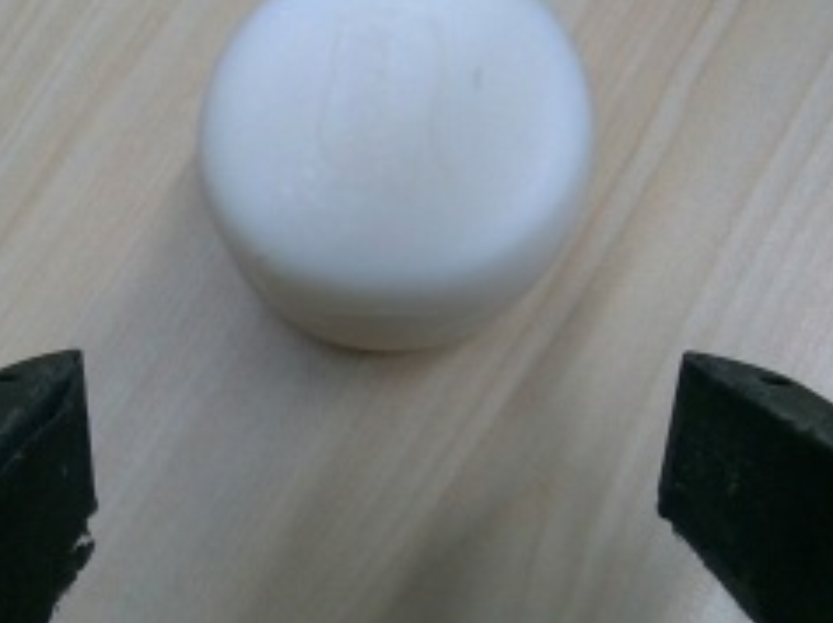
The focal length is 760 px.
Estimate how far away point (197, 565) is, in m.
0.141
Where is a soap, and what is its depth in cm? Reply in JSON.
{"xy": [397, 141], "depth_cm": 11.6}
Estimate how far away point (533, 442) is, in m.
0.136
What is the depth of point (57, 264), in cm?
16.0
